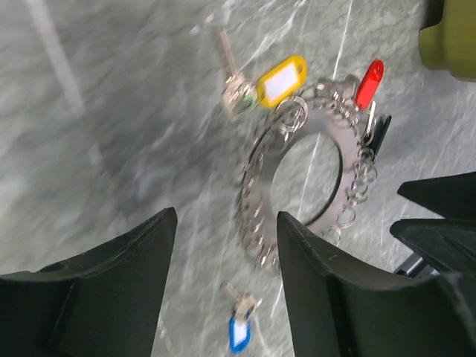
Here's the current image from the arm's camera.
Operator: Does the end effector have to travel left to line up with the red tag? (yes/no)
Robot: no
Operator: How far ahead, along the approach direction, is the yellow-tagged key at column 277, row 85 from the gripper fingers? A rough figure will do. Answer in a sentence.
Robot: For the fingertips to be even with the yellow-tagged key at column 277, row 85, the arm must advance 9 cm.
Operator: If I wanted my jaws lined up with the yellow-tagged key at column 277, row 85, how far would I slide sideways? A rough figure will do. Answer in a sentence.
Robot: The lateral move that lines the hand up with the yellow-tagged key at column 277, row 85 is 3 cm right.
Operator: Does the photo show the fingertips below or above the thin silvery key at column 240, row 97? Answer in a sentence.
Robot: The fingertips appear below the thin silvery key at column 240, row 97 in the photo.
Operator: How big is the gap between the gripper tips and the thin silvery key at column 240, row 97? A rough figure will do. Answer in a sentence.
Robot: The distance from the fingertips to the thin silvery key at column 240, row 97 is 8 cm.
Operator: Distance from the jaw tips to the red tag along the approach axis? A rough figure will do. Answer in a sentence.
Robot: The axial distance from the jaws to the red tag is 15 cm.
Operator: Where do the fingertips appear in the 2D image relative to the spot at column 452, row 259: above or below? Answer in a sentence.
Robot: The fingertips appear above the spot at column 452, row 259 in the 2D image.
